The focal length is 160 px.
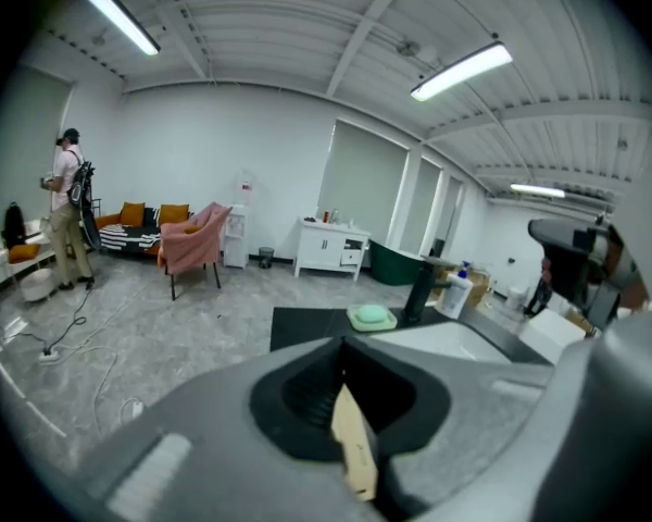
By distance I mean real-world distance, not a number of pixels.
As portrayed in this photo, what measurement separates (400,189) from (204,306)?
3.337 m

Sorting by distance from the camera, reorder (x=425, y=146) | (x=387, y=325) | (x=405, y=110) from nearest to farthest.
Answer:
(x=387, y=325) → (x=405, y=110) → (x=425, y=146)

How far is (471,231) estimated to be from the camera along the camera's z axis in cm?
334.2

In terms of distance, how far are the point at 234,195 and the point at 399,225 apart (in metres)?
2.721

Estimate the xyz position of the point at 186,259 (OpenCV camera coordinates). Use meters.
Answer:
(-1.260, -0.009, 1.250)

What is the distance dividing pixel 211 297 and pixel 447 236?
15.051 feet

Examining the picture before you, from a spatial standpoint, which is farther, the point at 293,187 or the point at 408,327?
the point at 293,187

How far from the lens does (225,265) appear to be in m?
2.052

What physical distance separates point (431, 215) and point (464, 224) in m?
1.139

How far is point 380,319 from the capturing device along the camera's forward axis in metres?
0.386

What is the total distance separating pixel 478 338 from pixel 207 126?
3.288 metres

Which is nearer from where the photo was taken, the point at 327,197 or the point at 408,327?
the point at 408,327

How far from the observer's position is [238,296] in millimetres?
1515

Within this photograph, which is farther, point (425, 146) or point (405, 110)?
point (425, 146)

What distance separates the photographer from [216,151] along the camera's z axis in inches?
71.46

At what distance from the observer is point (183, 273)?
1612 mm

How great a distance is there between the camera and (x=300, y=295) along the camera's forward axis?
1792 mm

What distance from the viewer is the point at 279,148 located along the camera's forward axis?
201.9 centimetres

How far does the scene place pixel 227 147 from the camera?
1835mm

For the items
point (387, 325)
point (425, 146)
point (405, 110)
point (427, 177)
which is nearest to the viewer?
point (387, 325)

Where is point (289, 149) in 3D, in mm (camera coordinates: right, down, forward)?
(-536, -1583, 2055)

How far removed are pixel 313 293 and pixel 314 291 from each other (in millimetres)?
34

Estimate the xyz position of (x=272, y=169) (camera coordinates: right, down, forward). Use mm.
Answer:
(-771, -1290, 2094)
